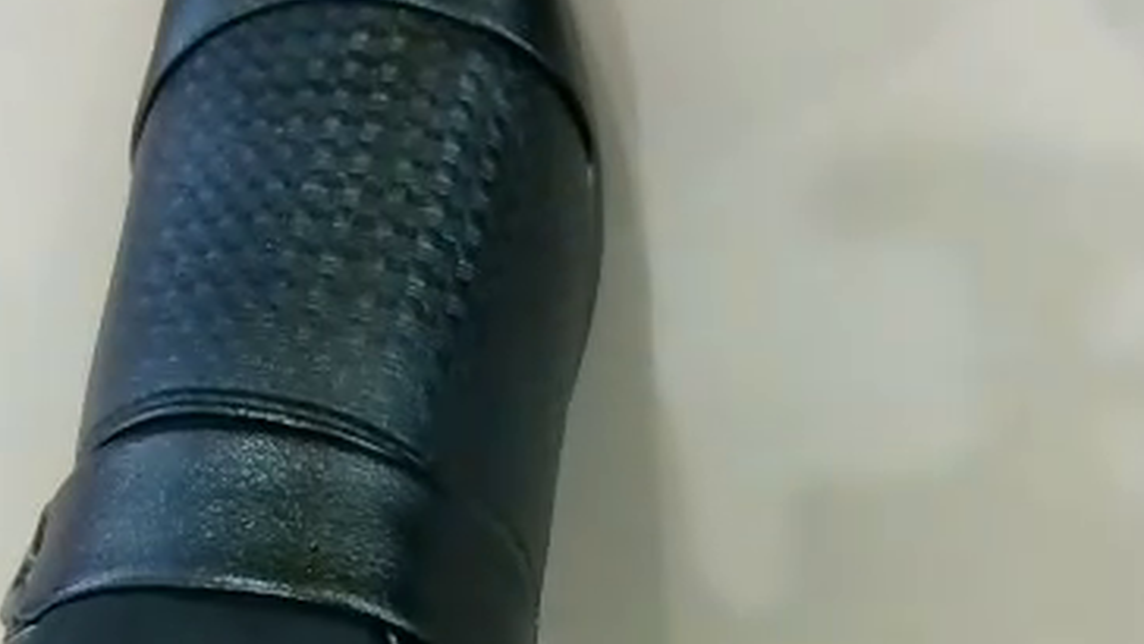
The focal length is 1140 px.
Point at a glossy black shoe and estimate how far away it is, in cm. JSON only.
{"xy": [275, 601], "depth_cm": 11.5}
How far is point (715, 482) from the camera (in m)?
0.211
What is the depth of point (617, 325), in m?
0.212
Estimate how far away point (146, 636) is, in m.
0.112
